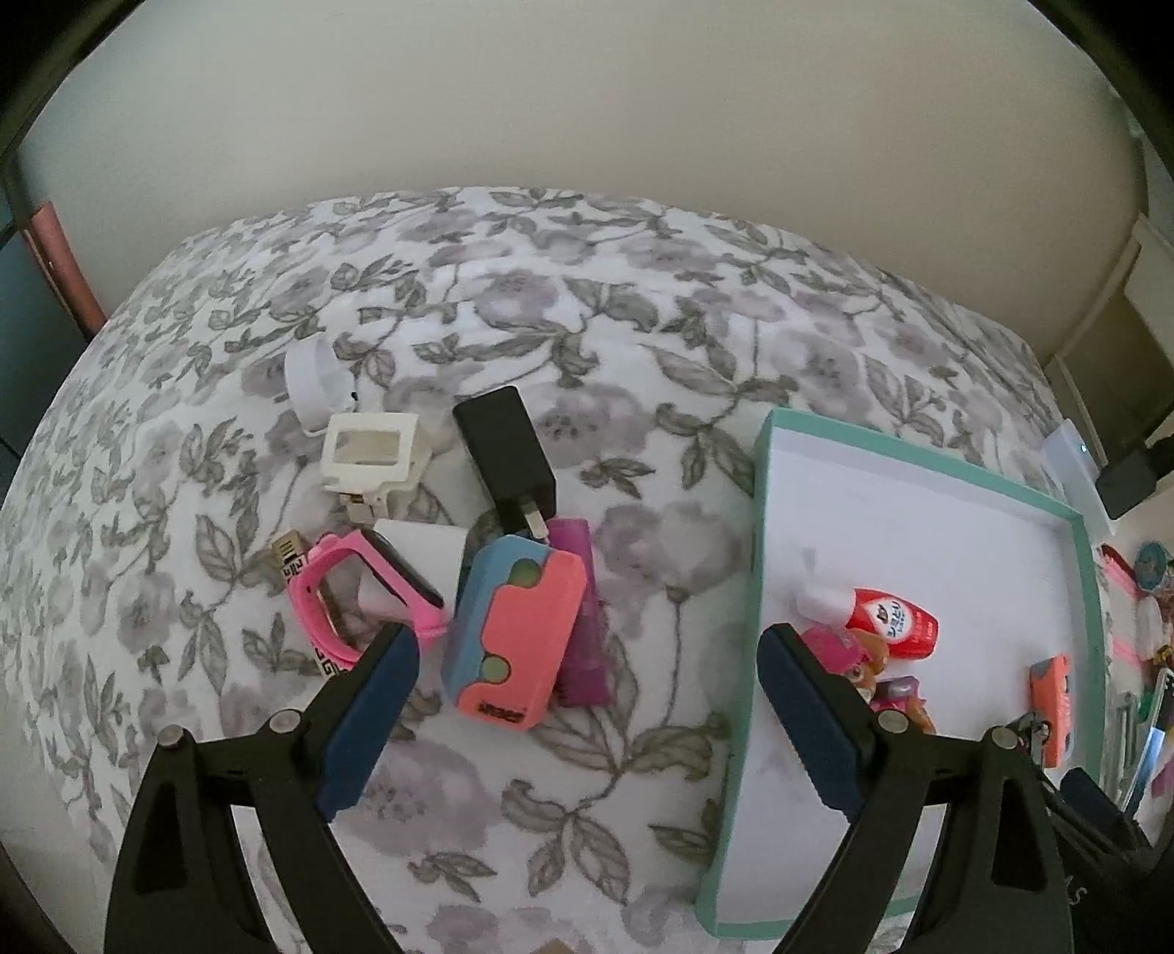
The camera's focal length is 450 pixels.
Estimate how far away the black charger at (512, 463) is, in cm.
18.3
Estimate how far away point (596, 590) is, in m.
0.18
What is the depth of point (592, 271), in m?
0.30
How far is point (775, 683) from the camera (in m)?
0.10
